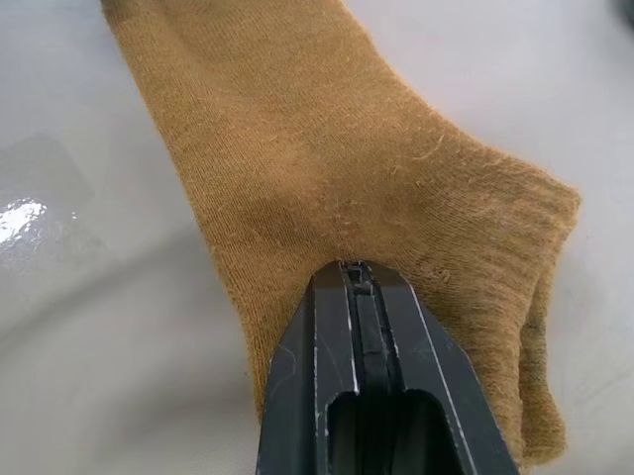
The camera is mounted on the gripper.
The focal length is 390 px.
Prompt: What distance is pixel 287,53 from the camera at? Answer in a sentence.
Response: Pixel 287,53 sits 12.0 cm from the camera.

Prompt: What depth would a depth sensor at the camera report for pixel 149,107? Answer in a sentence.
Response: Looking through the camera, pixel 149,107 is about 11.0 cm away.

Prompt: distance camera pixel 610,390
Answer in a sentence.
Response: The depth of pixel 610,390 is 9.6 cm.

